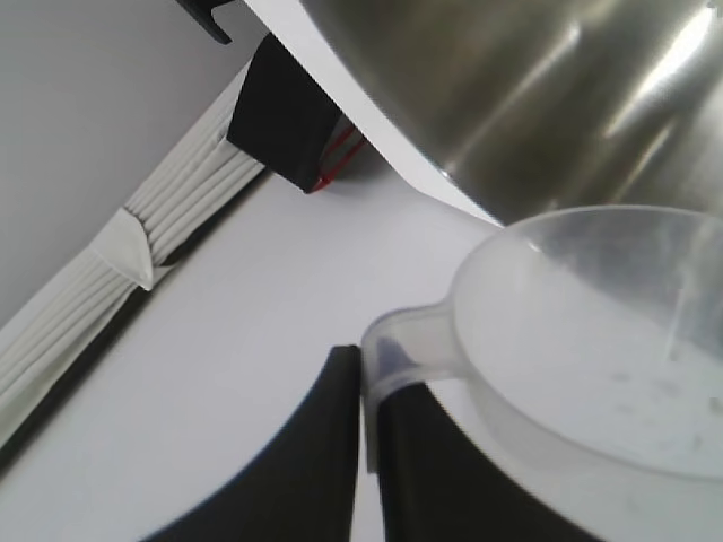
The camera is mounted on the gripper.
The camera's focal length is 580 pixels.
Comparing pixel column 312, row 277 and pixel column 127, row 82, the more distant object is pixel column 127, row 82.
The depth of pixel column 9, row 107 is 82.9 centimeters.
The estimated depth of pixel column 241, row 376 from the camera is 66.6 centimeters.
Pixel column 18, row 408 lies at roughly 85.0 centimeters from the camera.
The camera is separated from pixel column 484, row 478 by 7.4 centimeters.
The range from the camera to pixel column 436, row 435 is 8.5 centimeters.
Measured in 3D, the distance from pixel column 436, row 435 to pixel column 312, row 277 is 61.4 centimeters.
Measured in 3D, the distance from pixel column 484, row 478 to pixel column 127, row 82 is 95.8 centimeters.
